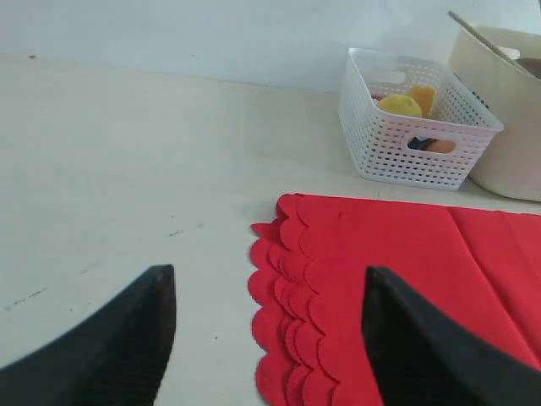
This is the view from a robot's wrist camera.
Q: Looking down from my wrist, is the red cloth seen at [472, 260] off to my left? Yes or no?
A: No
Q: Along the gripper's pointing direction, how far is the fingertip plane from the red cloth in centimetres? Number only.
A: 24.2
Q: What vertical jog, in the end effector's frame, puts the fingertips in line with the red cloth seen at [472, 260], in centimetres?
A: down: 13.2
